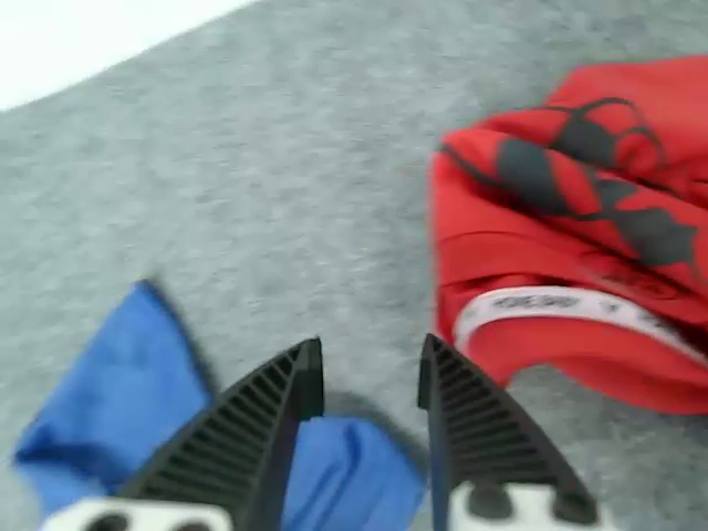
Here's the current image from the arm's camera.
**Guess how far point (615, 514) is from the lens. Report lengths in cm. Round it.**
From the viewpoint of this photo, point (615, 514) is 21 cm away.

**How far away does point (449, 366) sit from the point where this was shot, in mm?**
The depth of point (449, 366) is 116 mm.

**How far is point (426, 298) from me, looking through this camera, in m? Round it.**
Point (426, 298) lies at roughly 0.25 m from the camera.

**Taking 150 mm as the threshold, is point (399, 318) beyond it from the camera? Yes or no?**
Yes

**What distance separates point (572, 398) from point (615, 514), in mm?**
The estimated distance from point (615, 514) to point (572, 398) is 50 mm.

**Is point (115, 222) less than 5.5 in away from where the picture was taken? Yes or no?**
No

